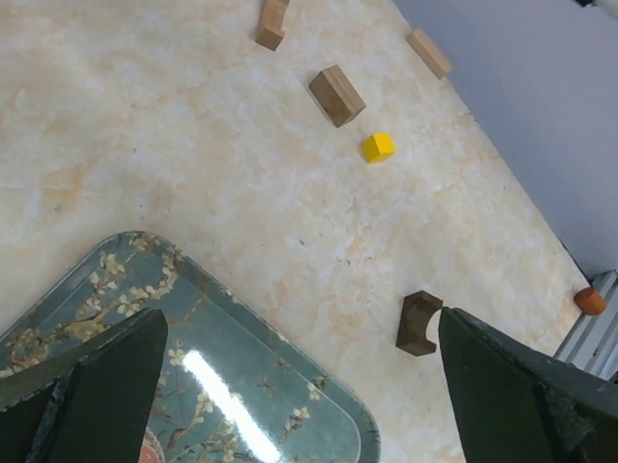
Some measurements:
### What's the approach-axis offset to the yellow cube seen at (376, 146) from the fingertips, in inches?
The yellow cube seen at (376, 146) is 14.7 in ahead.

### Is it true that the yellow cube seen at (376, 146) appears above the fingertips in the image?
Yes.

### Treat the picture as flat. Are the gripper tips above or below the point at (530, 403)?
The gripper tips appear above the point at (530, 403) in the picture.

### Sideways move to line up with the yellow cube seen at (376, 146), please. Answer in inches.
Roughly 3.4 in to the right for the yellow cube seen at (376, 146).

